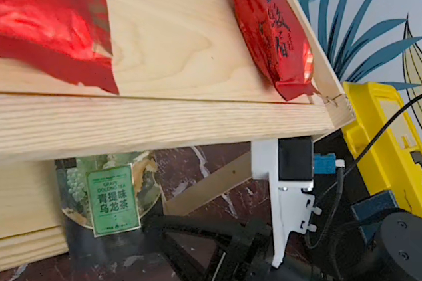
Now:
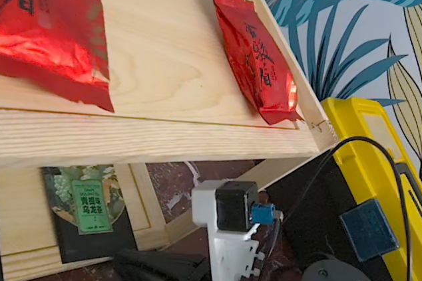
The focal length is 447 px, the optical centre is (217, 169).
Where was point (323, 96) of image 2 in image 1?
[334, 78]
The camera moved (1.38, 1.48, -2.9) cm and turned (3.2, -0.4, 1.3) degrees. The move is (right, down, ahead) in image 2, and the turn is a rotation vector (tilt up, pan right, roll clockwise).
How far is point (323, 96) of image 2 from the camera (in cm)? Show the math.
Match in image 1: (334, 78)
Lens distortion: small, but non-square pixels can throw off triangulation
Depth by eye ≈ 87.7 cm
